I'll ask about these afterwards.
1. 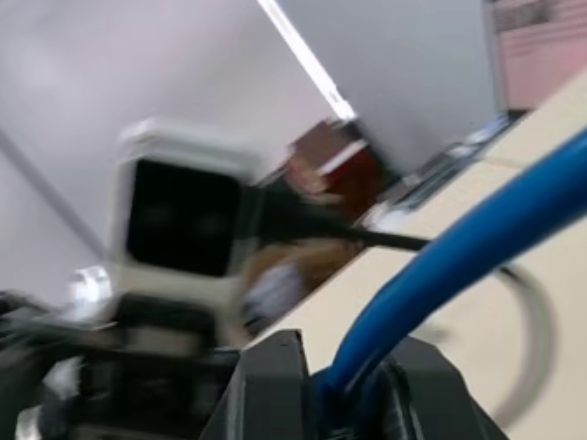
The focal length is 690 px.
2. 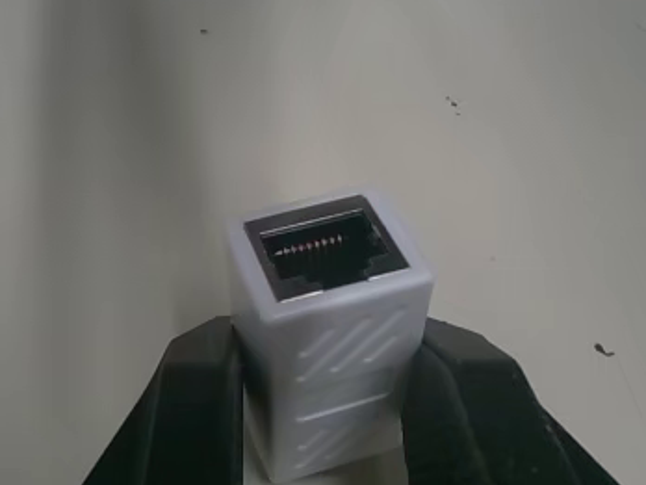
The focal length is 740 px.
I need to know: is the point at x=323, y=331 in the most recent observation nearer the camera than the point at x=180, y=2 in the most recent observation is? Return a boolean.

true

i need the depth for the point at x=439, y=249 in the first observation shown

6.4 centimetres

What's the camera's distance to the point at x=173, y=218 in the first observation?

21.1 centimetres

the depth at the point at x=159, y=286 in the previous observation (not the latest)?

22.0 centimetres

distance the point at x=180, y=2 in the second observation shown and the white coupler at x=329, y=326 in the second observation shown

9.6 centimetres

